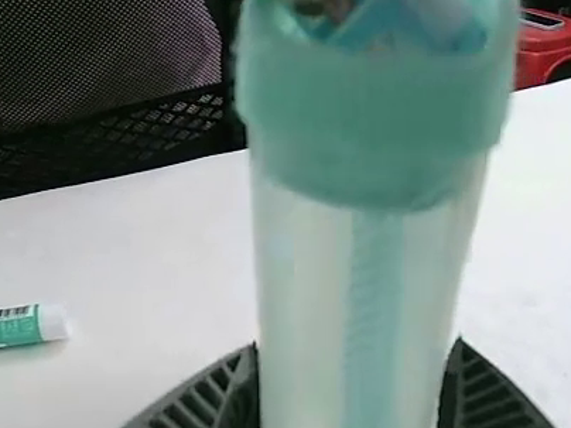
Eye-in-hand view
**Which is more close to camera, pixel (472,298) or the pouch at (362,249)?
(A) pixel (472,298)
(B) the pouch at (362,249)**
B

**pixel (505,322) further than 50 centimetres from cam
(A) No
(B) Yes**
A

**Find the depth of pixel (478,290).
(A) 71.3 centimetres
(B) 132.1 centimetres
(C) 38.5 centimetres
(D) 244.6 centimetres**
C

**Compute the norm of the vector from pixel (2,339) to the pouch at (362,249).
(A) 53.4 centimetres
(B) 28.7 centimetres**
B

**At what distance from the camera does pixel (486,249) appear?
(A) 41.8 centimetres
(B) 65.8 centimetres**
A

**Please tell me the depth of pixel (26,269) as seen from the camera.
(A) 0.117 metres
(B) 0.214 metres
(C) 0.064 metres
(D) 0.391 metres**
D

